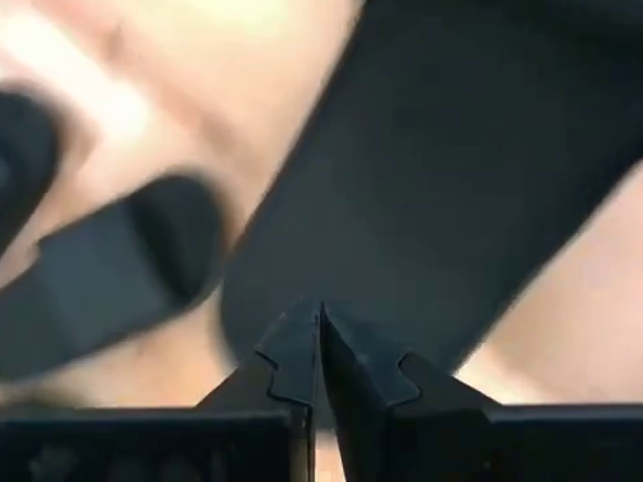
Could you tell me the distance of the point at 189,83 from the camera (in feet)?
1.12

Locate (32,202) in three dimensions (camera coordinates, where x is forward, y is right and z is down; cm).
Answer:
(35.4, -24.7, -3.3)

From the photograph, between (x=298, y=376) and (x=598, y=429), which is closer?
(x=598, y=429)

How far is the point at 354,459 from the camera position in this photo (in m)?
0.08

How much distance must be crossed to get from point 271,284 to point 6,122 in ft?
0.85

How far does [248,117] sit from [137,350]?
0.21 metres

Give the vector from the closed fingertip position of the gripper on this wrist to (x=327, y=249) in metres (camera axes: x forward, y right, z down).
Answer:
(0.193, 0.002, -0.013)

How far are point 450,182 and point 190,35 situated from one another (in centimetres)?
23.2

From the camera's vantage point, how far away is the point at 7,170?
1.051ft

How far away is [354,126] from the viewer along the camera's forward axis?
0.987 ft

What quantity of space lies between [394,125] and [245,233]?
0.13 meters

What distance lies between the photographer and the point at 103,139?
353 mm

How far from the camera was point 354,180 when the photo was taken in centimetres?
30.0

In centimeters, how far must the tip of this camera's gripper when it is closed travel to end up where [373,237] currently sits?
19.1

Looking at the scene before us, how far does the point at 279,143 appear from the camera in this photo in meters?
0.33

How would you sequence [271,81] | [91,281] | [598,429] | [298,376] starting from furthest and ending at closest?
[271,81] > [91,281] > [298,376] > [598,429]

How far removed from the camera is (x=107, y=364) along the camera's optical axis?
35.0 centimetres

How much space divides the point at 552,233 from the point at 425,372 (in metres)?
0.25

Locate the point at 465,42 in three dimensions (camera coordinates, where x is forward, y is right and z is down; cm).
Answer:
(28.8, 9.2, -12.8)

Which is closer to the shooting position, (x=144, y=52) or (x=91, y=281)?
(x=91, y=281)

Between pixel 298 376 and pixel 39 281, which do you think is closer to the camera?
pixel 298 376

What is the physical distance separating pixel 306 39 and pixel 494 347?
259 mm

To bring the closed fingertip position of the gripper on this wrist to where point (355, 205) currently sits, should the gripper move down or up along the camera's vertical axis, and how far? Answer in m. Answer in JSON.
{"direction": "up", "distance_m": 0.043}

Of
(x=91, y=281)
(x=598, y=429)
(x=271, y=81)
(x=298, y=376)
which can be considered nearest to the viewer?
(x=598, y=429)

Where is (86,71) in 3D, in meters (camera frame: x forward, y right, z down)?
(0.356, -0.201, -0.145)

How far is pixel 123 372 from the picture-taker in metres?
0.35

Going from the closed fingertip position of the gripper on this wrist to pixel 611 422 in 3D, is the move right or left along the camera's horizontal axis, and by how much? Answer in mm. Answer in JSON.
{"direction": "right", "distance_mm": 22}
